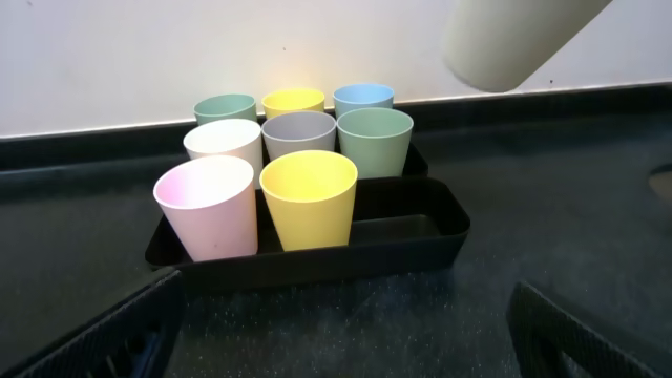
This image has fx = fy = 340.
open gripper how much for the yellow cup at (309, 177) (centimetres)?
I'd estimate 6.3 cm.
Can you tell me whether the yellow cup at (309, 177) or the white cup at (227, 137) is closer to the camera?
The nearer one is the yellow cup.
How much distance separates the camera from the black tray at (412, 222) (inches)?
It's 13.2 in away.
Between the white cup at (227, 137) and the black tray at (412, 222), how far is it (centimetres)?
Straight line: 20.9 cm.
